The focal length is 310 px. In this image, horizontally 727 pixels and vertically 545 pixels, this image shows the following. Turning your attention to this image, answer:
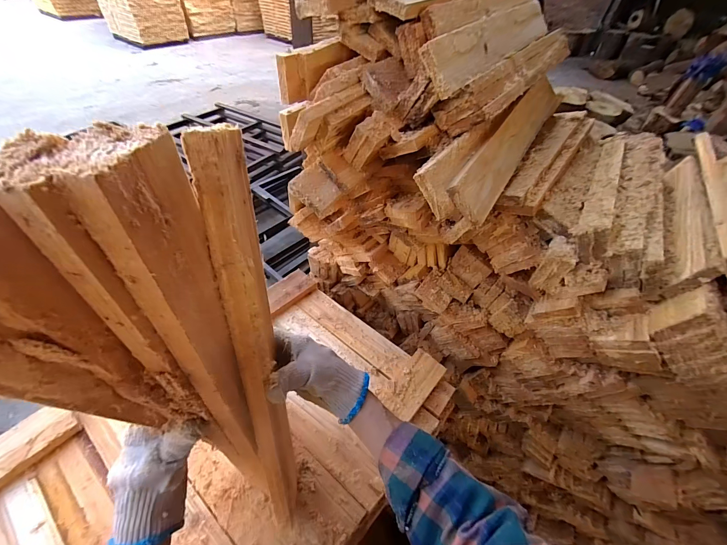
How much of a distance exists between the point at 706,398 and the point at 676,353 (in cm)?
12.3

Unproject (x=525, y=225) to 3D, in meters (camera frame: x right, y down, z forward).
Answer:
(0.287, -0.083, 0.547)

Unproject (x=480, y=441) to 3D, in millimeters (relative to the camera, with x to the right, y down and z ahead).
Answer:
(368, 532, 969)

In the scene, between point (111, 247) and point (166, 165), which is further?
point (166, 165)

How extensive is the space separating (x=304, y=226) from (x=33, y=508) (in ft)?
2.032

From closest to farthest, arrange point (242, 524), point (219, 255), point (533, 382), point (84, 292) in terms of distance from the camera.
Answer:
point (84, 292), point (219, 255), point (242, 524), point (533, 382)

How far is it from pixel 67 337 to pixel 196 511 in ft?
1.387

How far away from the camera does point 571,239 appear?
1.650 feet

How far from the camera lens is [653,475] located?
67.5cm

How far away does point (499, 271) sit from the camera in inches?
22.52

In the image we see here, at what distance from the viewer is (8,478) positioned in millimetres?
462

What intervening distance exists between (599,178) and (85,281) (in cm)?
78.1

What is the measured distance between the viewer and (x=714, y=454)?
546 mm

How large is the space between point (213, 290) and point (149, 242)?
3.18 inches

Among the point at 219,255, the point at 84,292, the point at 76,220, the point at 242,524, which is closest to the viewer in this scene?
the point at 76,220

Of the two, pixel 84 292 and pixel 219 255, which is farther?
pixel 219 255

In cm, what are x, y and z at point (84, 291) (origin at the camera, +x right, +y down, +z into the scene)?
(-16.1, 1.1, 17.7)

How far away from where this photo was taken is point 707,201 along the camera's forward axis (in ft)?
1.720

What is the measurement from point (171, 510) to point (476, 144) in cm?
61.5

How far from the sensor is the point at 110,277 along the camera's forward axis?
0.178 m

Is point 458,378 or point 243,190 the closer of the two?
point 243,190

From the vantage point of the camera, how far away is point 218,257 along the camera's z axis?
0.807 feet

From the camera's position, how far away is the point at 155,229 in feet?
0.596
